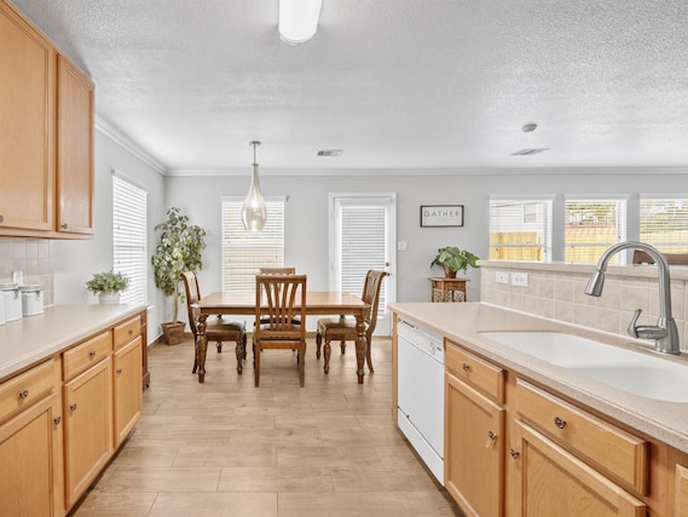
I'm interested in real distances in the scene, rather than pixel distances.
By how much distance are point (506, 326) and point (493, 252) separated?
4494 mm

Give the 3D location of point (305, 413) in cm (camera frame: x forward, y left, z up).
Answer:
(318, 28, -113)

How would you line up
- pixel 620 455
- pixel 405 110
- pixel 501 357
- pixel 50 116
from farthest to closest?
1. pixel 405 110
2. pixel 50 116
3. pixel 501 357
4. pixel 620 455

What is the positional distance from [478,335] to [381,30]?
1588mm

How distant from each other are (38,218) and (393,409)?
2333mm

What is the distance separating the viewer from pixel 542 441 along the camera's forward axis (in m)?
1.25

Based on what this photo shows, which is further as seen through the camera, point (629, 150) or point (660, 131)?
point (629, 150)

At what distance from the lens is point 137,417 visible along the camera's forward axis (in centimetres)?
277

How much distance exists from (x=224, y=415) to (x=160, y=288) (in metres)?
2.94

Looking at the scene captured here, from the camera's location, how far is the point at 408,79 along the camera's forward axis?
9.38 feet

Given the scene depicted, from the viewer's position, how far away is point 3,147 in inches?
73.4

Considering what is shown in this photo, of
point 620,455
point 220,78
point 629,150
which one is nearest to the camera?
point 620,455

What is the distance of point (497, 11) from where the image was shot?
2028 mm

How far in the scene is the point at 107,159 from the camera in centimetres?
401

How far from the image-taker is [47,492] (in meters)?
1.67

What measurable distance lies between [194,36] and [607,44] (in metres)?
2.22

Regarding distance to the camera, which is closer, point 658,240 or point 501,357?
point 501,357

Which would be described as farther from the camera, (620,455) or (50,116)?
(50,116)

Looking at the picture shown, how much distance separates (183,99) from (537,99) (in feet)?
8.67

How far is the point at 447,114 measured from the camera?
3.62 meters

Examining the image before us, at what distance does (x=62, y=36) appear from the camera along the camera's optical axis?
7.49 feet

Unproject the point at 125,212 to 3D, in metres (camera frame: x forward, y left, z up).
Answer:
(4.56, 2.28, 0.48)

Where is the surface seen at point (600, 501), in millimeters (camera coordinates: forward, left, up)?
(1018, -608, -576)
